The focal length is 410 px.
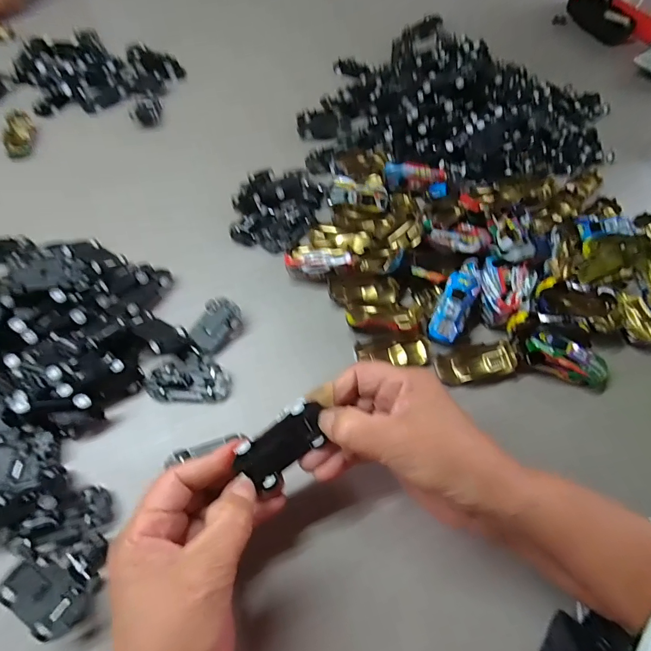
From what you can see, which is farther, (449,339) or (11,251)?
(11,251)

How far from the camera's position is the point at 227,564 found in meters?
0.20

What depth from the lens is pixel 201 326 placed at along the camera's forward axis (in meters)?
0.36

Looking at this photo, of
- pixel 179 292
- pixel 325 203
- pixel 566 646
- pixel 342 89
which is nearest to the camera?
pixel 566 646

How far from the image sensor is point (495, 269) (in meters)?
0.37

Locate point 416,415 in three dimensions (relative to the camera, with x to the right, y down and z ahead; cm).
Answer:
(5.1, 5.1, 23.0)

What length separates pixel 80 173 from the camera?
481 millimetres

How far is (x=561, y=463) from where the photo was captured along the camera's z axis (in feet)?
1.14

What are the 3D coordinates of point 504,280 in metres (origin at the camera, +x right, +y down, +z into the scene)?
(0.160, -0.041, 0.364)

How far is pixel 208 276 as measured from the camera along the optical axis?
0.47m

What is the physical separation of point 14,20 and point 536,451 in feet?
3.04

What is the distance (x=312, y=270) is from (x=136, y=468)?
0.22m

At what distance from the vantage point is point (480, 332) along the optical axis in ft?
1.21

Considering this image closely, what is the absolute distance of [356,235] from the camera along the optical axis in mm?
407

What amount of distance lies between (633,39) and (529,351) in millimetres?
605

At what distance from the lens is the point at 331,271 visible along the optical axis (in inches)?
14.73

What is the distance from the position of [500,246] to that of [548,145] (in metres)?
0.20

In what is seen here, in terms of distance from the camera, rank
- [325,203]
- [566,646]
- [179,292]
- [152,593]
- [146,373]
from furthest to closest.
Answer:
[325,203] → [179,292] → [146,373] → [566,646] → [152,593]

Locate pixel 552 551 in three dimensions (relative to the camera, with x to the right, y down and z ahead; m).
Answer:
(0.123, 0.123, 0.221)

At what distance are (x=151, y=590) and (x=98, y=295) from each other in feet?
0.82

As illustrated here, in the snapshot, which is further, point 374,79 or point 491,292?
point 374,79

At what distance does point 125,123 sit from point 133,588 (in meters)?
0.53
